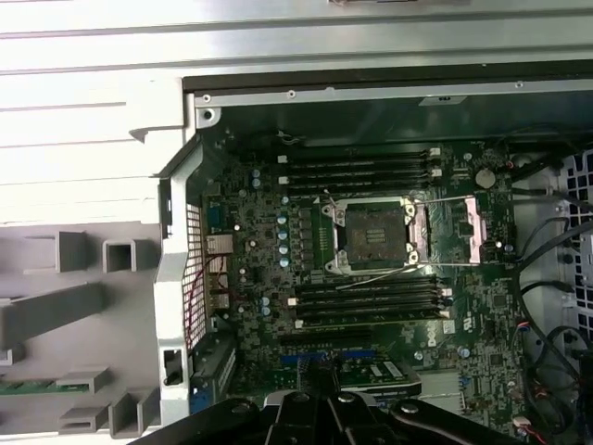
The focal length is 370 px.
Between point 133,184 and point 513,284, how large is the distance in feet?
1.31

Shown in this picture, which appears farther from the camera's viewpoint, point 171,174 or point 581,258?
point 581,258

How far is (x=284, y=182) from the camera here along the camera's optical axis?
346 mm

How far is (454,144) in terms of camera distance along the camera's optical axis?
0.37 m

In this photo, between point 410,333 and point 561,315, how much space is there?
166 millimetres

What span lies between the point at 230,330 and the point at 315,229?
129mm

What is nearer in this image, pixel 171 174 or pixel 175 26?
pixel 171 174

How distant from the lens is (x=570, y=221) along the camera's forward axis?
373 mm

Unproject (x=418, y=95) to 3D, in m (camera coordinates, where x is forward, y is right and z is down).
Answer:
(0.217, 0.073, -0.078)

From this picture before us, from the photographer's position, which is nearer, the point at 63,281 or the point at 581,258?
the point at 581,258

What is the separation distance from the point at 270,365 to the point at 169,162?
9.03 inches

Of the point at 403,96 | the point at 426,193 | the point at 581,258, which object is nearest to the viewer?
the point at 403,96

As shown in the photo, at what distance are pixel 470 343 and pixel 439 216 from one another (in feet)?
0.43

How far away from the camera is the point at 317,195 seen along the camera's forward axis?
36.3cm

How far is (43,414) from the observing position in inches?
14.36

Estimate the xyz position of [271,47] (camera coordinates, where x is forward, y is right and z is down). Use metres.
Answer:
(0.384, -0.026, -0.189)

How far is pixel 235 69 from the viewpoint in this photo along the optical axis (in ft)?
1.26

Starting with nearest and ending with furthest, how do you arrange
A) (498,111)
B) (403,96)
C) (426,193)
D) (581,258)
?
1. (403,96)
2. (498,111)
3. (581,258)
4. (426,193)

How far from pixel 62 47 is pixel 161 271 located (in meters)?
0.32

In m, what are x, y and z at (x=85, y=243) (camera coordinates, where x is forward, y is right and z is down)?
(0.372, -0.214, 0.016)

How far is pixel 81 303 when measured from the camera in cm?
33.5

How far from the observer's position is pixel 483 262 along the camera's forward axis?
367mm

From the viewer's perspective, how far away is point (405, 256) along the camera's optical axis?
0.36 m
